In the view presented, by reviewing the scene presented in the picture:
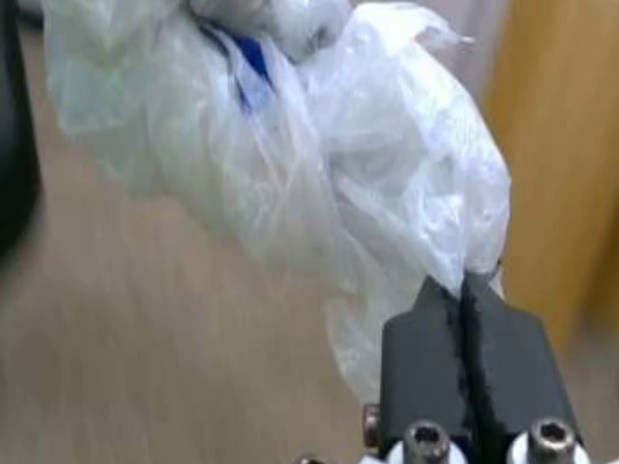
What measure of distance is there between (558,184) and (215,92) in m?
0.67

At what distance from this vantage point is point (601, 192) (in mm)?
691

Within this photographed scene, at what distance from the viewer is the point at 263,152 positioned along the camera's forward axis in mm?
145

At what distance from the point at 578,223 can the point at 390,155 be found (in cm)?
64.3

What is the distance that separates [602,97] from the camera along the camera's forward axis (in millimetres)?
670

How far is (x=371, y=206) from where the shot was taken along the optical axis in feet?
0.47

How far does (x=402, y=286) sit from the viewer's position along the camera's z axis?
140 millimetres

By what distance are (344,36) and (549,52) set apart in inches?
25.79

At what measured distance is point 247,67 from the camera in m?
0.15

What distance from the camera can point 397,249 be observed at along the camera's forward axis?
0.14m

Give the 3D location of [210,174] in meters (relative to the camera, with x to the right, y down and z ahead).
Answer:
(-0.024, -0.010, 0.148)

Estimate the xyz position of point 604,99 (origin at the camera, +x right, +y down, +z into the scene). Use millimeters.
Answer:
(367, -126, 668)

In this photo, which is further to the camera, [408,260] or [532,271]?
[532,271]

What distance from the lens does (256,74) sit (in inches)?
5.93

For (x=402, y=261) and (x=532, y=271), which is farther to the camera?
(x=532, y=271)

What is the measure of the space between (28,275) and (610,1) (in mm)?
676

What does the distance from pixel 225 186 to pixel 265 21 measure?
35 millimetres

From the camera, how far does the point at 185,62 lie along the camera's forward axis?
0.496ft

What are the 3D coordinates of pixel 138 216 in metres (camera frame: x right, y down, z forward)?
(-0.201, -0.012, 0.712)
